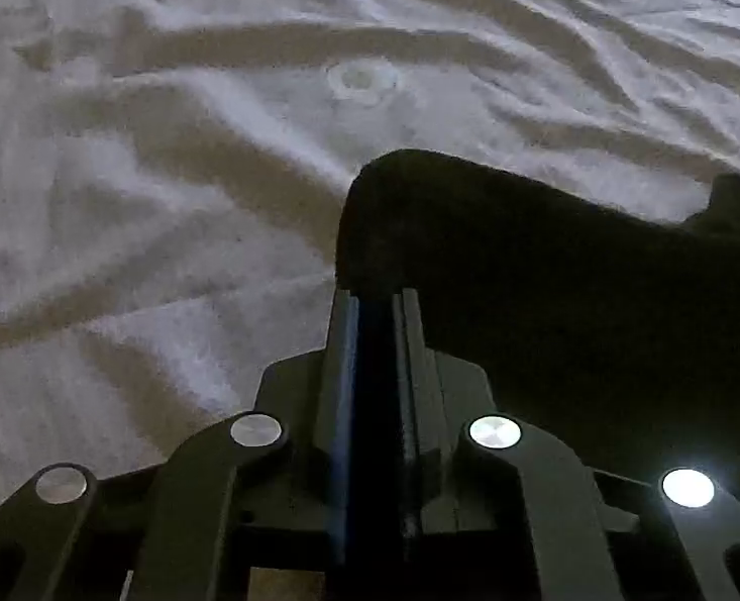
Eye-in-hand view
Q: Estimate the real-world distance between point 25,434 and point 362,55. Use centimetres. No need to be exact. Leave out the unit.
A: 20
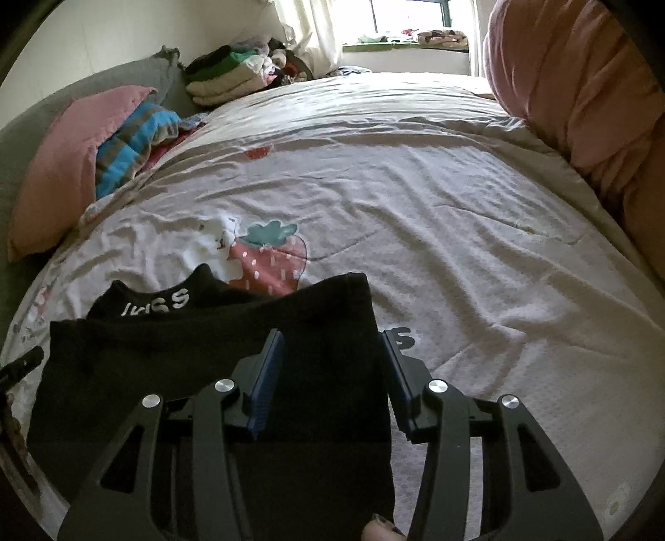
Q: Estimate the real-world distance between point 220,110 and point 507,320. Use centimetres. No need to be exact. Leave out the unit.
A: 140
